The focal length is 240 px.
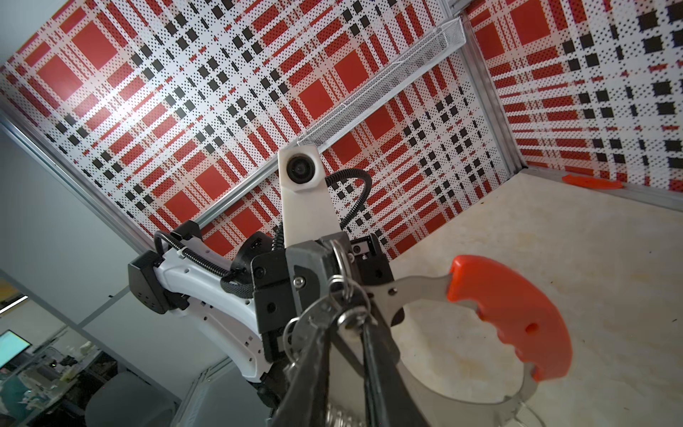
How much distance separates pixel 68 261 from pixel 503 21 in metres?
1.333

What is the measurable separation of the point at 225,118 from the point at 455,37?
60.6 centimetres

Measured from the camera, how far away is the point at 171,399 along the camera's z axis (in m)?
0.963

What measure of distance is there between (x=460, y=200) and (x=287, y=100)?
1.982ft

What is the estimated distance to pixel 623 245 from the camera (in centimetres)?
39.4

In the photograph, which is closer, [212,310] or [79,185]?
[212,310]

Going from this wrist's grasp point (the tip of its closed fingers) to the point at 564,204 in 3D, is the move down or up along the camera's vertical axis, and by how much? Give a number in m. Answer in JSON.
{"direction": "up", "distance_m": 0.060}

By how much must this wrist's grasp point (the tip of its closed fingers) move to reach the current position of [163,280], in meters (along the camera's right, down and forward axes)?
(-0.247, 0.041, 0.231)

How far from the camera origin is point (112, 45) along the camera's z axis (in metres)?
0.572

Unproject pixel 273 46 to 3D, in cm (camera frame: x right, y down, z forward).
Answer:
(-18.2, -38.6, 60.6)

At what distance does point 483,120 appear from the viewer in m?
0.711

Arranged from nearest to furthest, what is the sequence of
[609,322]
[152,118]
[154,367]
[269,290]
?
[269,290] → [609,322] → [152,118] → [154,367]

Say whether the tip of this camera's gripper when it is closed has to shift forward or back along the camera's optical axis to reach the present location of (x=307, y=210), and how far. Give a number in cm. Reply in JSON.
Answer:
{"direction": "forward", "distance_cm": 9.2}

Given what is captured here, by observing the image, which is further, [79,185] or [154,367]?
[154,367]

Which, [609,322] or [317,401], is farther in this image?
[609,322]

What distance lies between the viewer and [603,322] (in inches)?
13.24

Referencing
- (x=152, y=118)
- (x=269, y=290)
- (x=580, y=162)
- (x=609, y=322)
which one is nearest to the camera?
(x=269, y=290)

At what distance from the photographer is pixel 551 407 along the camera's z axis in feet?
0.998

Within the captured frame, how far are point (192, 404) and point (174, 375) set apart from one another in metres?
0.188

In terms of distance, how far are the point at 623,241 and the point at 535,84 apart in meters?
0.355

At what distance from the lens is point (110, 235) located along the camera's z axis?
722 mm

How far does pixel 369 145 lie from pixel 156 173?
60.6cm

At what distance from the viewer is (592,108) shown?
477 millimetres

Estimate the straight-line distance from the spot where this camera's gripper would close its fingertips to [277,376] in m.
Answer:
0.432

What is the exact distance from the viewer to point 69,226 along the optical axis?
0.702 m

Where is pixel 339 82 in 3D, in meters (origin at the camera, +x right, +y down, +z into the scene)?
(-0.014, -0.318, 0.645)

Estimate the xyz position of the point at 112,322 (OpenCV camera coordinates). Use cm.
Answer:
(-80.6, 37.0, 82.4)
